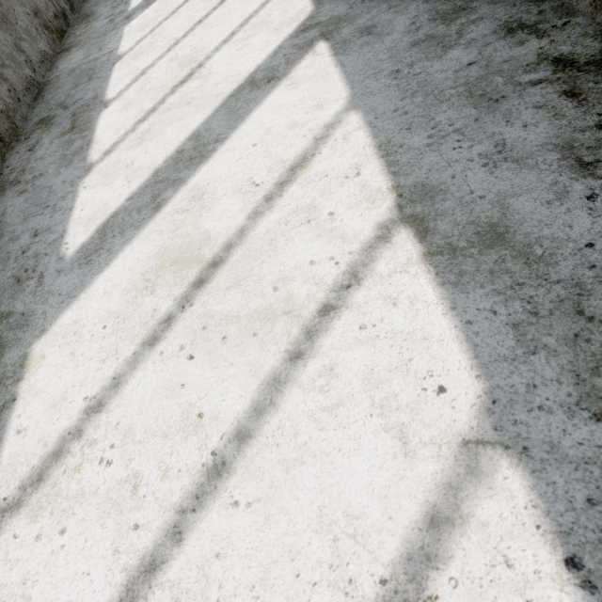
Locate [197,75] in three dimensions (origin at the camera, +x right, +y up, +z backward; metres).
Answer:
(-0.69, 1.49, -1.99)

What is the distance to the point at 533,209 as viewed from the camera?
95 cm

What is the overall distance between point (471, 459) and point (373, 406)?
0.81ft

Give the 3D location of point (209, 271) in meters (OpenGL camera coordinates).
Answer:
(-0.37, 0.12, -1.20)

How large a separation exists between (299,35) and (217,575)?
101 inches

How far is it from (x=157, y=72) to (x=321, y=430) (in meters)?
2.65

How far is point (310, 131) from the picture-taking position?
142cm

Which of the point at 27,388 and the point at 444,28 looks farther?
the point at 444,28

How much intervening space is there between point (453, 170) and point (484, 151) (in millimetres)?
132

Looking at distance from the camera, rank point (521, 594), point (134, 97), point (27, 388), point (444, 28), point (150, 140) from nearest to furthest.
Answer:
point (521, 594) < point (27, 388) < point (444, 28) < point (150, 140) < point (134, 97)

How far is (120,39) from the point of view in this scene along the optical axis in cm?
270

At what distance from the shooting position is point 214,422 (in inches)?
36.3

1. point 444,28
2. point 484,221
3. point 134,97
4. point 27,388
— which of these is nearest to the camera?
point 484,221

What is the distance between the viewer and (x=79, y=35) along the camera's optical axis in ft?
10.2

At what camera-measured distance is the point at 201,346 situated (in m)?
1.05

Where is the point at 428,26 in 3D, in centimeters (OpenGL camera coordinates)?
(65, 139, -153)

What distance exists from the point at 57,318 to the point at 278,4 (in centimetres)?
250

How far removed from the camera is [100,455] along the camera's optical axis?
0.98 m

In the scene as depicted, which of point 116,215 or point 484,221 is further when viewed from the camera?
point 116,215

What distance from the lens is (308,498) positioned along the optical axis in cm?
77

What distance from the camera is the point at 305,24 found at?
74.5 inches

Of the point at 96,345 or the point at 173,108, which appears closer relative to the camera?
the point at 96,345

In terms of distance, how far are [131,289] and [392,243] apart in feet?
3.51
